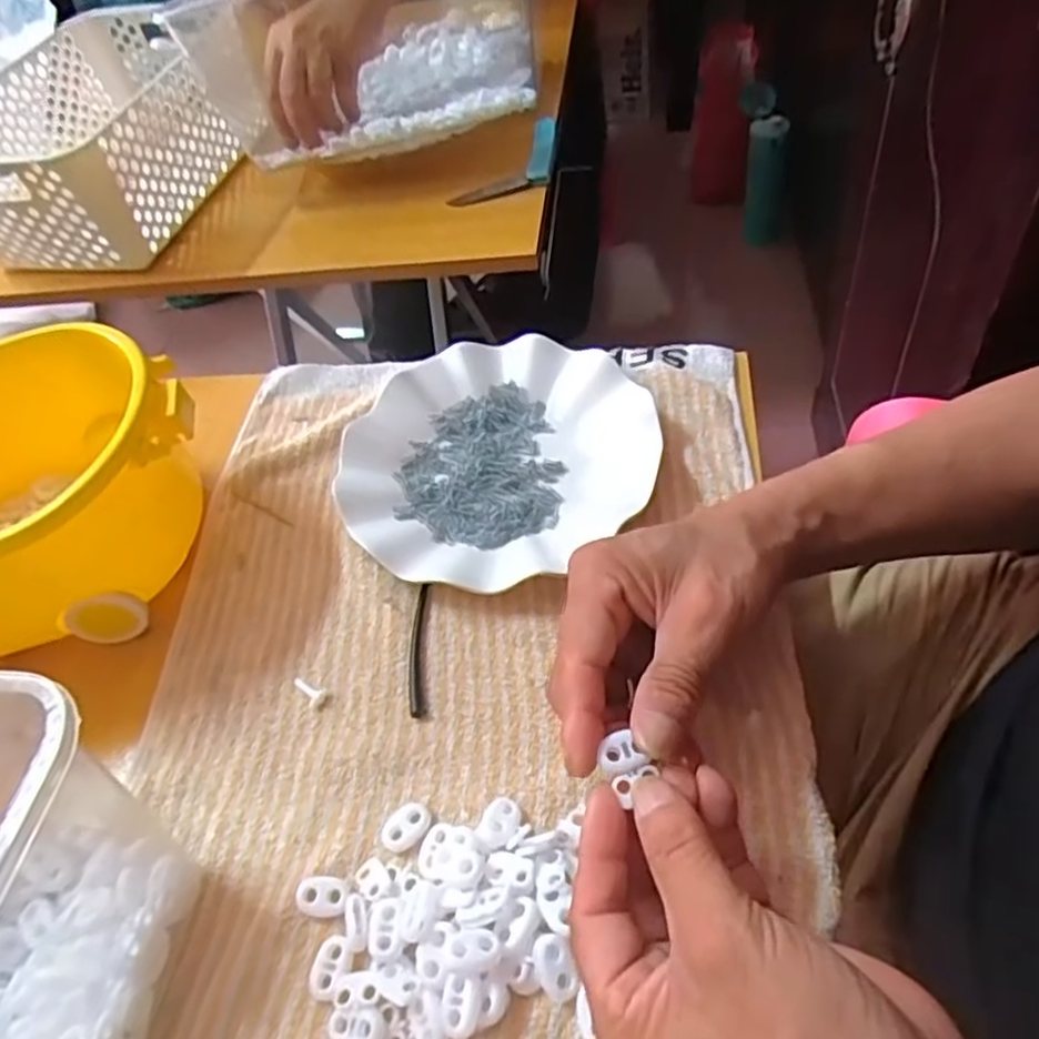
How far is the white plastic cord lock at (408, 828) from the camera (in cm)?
33.2
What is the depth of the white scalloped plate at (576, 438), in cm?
45.1
